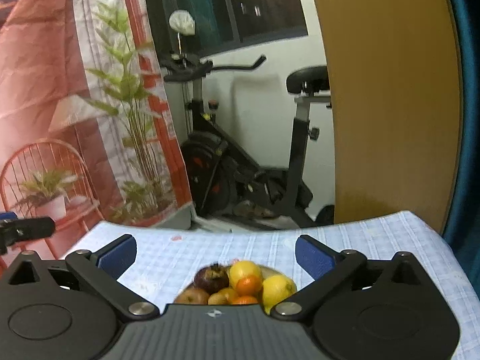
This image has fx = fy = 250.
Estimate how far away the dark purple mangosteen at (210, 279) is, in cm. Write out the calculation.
Real size ≈ 5.4 cm
Edge pixels: (194, 286), (227, 273)
Apparent size = √((227 - 194)² + (286 - 273)²) = 35 px
Distance = focal length · real size / apparent size = 250 · 5.4 / 35 = 38.6 cm
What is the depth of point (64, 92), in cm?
81.7
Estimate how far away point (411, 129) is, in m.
0.384
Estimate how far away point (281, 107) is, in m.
1.217
